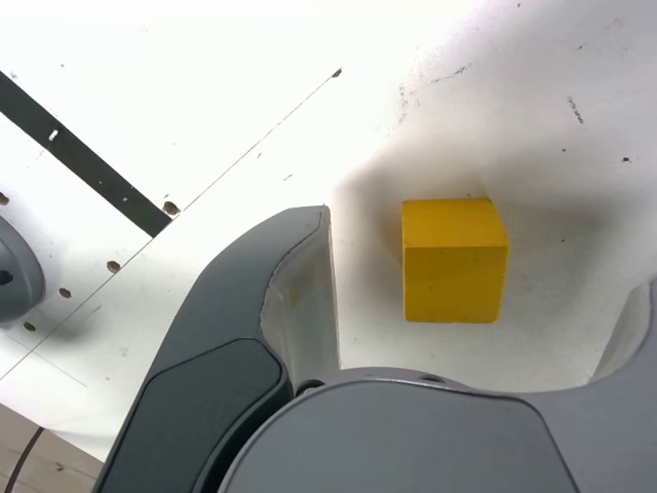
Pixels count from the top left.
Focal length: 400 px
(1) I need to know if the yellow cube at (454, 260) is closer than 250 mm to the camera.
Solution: yes
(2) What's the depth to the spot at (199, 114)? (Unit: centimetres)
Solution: 18 cm
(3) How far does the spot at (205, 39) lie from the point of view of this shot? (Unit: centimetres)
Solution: 16 cm
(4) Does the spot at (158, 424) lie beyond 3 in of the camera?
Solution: no
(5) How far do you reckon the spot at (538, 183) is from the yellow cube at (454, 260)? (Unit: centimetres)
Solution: 6 cm
